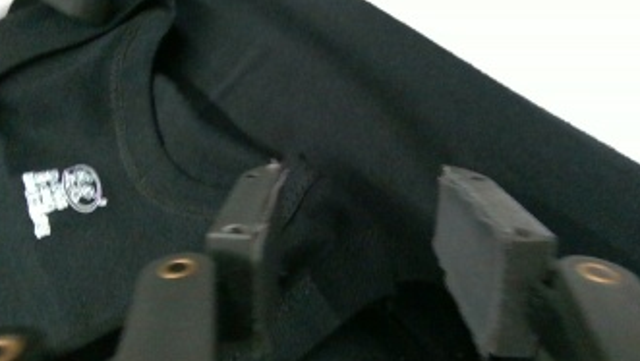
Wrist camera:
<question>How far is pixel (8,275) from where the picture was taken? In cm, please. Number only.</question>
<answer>17.3</answer>
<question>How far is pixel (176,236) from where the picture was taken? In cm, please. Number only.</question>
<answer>15.0</answer>
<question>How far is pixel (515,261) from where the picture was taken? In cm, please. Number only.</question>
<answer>7.0</answer>
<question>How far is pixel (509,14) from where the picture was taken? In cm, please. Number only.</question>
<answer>16.1</answer>
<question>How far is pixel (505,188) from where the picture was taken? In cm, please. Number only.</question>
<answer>11.6</answer>
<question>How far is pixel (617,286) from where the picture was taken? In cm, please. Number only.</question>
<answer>6.2</answer>
